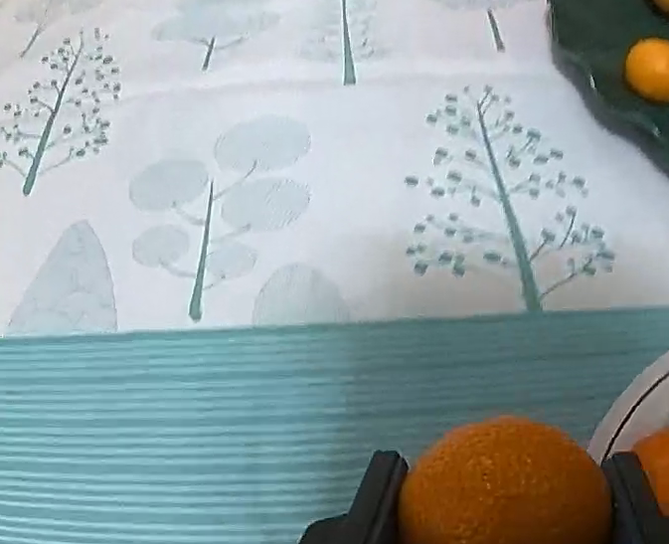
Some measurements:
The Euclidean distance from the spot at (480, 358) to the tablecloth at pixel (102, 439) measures 14cm.
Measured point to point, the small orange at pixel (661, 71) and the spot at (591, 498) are 25cm apart.
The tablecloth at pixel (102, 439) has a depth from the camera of 20cm.
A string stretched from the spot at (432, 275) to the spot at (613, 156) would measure 11cm.
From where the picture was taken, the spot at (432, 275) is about 23cm away.
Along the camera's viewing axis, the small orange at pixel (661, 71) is 26cm out.
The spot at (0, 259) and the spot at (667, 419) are 29cm apart.
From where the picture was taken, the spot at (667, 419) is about 19cm away.
